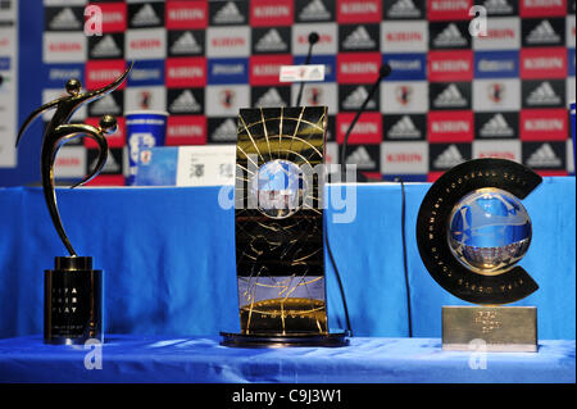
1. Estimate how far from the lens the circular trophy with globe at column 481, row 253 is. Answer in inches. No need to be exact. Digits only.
58
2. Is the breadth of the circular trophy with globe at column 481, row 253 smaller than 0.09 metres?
no
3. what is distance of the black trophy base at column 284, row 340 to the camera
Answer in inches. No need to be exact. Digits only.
59
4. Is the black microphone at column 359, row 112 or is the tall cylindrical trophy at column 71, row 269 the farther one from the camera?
black microphone
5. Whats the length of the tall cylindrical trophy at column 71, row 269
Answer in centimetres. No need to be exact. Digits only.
37
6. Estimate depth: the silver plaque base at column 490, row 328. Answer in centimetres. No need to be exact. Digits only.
145
